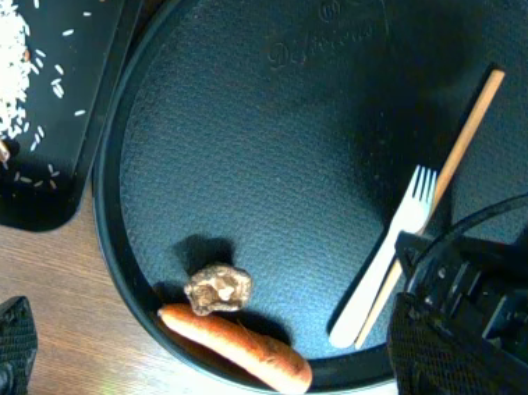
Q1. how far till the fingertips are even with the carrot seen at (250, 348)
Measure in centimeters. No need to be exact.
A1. 17 cm more.

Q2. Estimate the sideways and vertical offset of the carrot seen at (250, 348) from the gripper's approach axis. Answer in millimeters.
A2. Move the gripper 26 mm to the right and 199 mm down.

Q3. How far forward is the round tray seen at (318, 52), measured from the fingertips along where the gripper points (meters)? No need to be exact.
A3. 0.22 m in the pointing direction.

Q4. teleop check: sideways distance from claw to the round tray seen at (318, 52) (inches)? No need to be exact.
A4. About 3 in to the right, I think.

